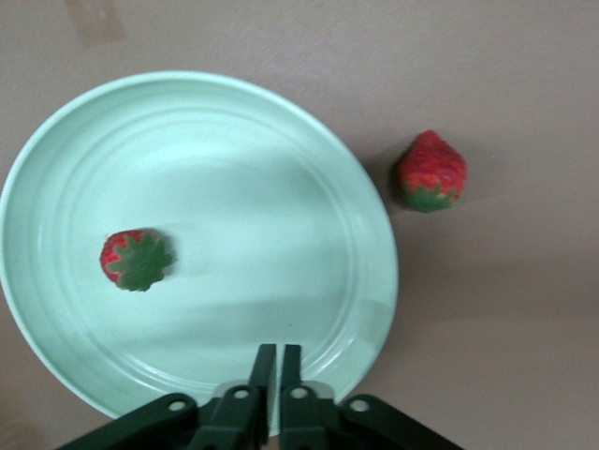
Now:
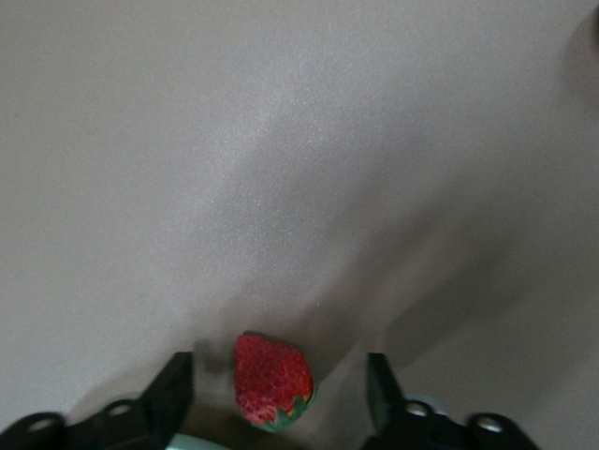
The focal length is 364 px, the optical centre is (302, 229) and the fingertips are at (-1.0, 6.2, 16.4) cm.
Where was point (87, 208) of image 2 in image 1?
out of view
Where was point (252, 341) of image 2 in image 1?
[433, 136]
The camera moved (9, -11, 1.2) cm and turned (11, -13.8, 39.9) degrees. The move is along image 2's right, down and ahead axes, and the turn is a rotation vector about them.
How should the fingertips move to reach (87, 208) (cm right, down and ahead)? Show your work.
Match in image 1: out of view, so can't triangulate
Depth by eye ~ 15.9 cm
Right of the camera = (x - centre x) * depth / focal length = (87 - 302) * 15.9 / 364 = -9.4 cm
Down from the camera = (y - centre y) * depth / focal length = (208 - 229) * 15.9 / 364 = -0.9 cm
From the fingertips = (right, down, depth) - fingertips = (-9.4, -0.9, 15.9) - (-1.0, 6.2, 16.4) = (-8.4, -7.1, -0.5) cm
Between the fingers? no
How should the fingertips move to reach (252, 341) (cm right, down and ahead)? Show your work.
Match in image 1: (433, 136)
Lens distortion: small
With the camera's turn undone = (433, 136) rotated by (-11, 13.8, -39.9) degrees = (450, 103)
Shift in y = 103 - 341 = -238 px
Pixels from centre = 103 - 229 = -126 px
Depth = (focal length * move down - pixels from centre * move ahead) / shift = (364 * (-11) - (-126) * 1.2) / (-238) = (-4004 - (-151.2)) / (-238) = -3852.8 / (-238) = 16.2 cm
Right of the camera = (x - centre x) * depth / focal length = (252 - 302) * 16.2 / 364 = -2.2 cm
Down from the camera = (y - centre y) * depth / focal length = (341 - 229) * 16.2 / 364 = 5.0 cm
From the fingertips = (right, down, depth) - fingertips = (-2.2, 5.0, 16.2) - (-1.0, 6.2, 16.4) = (-1.2, -1.2, -0.2) cm
Between the fingers? maybe
